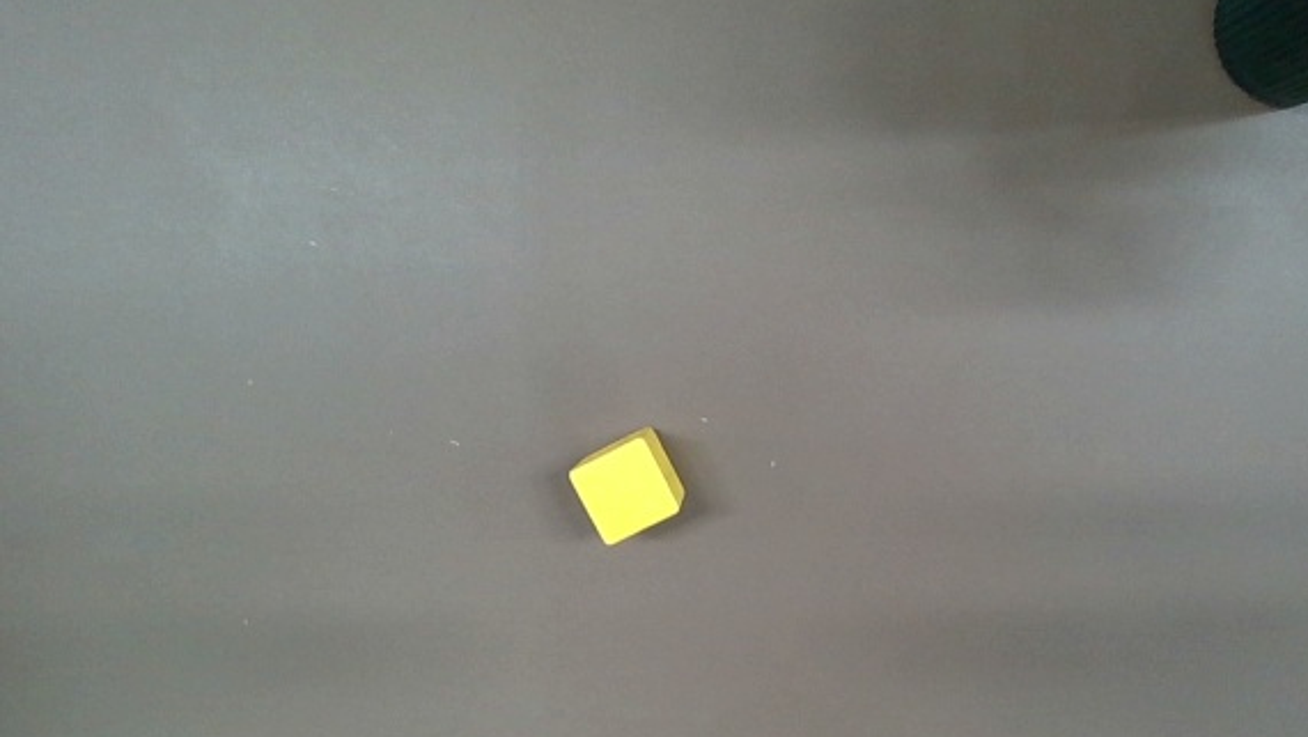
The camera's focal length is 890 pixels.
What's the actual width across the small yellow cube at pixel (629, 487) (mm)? Around 55 mm, I'd say.
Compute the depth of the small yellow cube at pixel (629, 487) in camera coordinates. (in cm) 50.9 cm.
